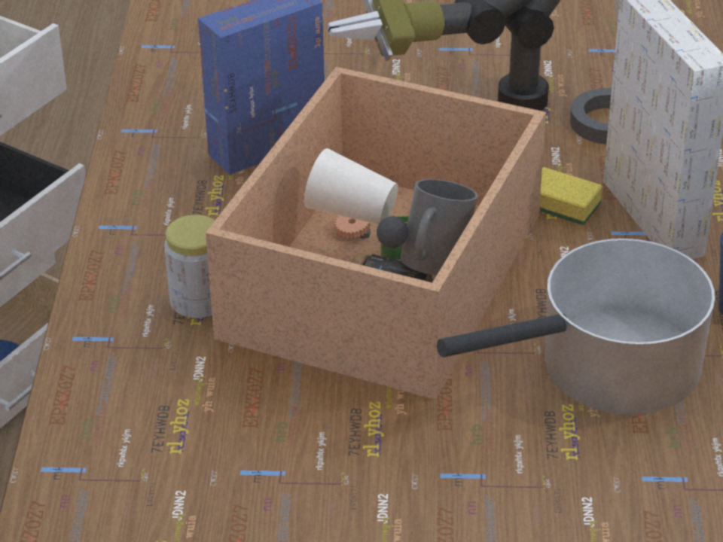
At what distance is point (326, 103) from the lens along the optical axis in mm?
2441

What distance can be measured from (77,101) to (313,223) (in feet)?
6.226

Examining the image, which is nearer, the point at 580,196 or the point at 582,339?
the point at 582,339

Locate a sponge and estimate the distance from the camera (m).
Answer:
(568, 196), 2.472 m

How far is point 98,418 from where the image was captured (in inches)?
86.02

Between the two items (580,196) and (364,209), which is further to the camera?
(580,196)

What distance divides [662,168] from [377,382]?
0.478m

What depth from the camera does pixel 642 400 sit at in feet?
7.112

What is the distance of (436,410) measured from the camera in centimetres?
219.1

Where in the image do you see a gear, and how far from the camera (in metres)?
(350,226), 2.443 metres

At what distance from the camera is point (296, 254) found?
215.5 cm

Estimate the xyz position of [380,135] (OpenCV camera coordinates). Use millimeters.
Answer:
(26, -187, 2502)

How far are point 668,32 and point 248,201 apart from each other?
0.569 meters

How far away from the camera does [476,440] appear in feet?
7.053

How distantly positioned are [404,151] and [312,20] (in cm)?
22.2

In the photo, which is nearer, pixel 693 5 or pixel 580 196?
pixel 580 196

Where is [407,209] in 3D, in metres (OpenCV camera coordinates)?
(0.064, -0.085, 2.501)

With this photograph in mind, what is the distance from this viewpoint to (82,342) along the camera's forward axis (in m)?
2.294

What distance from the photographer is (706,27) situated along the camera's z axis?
9.426 ft
